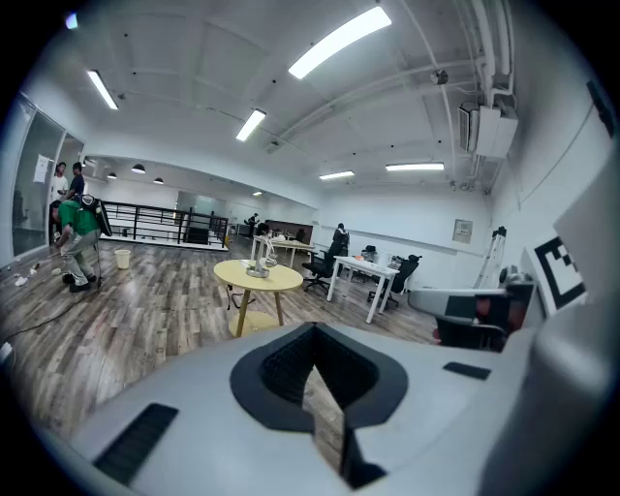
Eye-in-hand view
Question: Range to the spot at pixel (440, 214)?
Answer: 3.14m.

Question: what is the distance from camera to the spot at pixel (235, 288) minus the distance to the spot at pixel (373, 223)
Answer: -2.48m.

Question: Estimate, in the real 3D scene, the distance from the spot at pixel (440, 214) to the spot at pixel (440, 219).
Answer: 0.13m.

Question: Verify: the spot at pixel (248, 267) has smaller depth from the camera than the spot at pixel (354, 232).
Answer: Yes.

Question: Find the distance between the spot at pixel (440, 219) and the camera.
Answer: 3.14m.

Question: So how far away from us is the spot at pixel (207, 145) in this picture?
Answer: 2.99m.

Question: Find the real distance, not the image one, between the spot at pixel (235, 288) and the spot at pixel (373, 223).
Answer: 4.24m.

